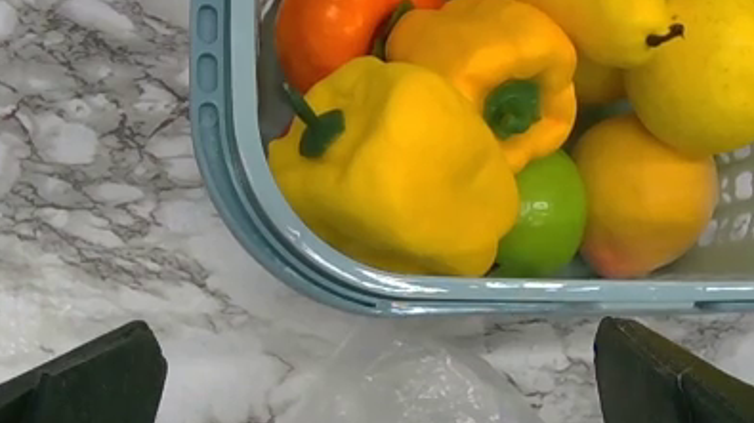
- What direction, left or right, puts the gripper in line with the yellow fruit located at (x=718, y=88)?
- Right
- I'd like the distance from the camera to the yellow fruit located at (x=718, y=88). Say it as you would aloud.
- Thirty-two centimetres
